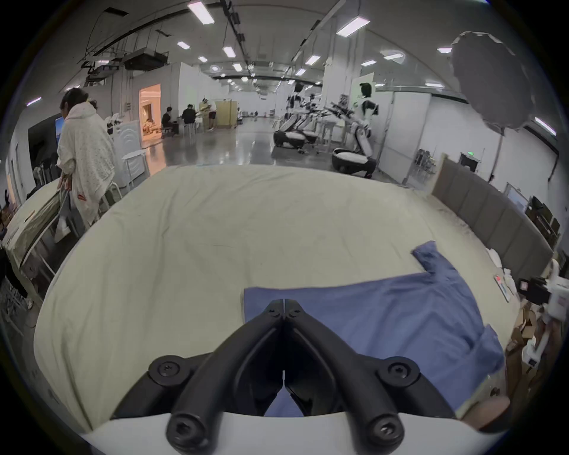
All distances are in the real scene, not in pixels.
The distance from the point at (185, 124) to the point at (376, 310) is 6.74 meters.
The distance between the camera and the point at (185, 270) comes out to 0.29 meters.
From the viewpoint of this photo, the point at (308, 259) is 0.36 meters away.
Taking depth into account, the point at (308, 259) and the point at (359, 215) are 0.30 meters apart.
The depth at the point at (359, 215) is 0.55 meters.
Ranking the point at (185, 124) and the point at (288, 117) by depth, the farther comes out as the point at (185, 124).
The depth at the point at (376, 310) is 0.26 meters.
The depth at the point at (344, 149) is 2.48 meters.
